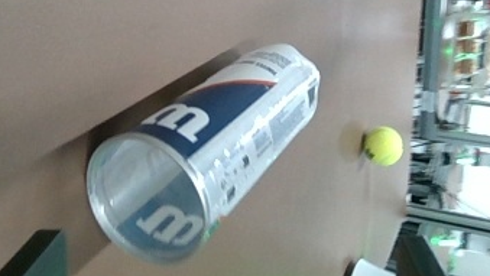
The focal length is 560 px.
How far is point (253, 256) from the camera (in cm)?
55.2
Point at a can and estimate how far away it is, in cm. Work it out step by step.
Location: (204, 151)
Opposite edges: (178, 99), (240, 200)
Apparent size = √((240 − 178)² + (200 − 99)²) = 119 px
Actual size ≈ 6.9 cm
Distance from the camera = focal length × actual size ÷ apparent size = 560 × 6.9 ÷ 119 = 32.5 cm
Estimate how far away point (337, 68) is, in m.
0.78
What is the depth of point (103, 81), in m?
0.32
